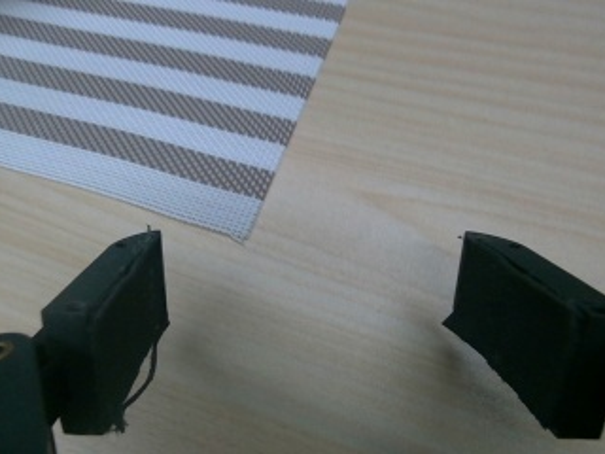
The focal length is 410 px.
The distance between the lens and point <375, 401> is 4.1 in.
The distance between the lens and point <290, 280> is 4.6 in.
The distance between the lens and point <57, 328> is 2.3 in.
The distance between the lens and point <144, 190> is 5.1 in.
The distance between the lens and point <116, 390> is 2.6 in.
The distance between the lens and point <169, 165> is 5.3 in.
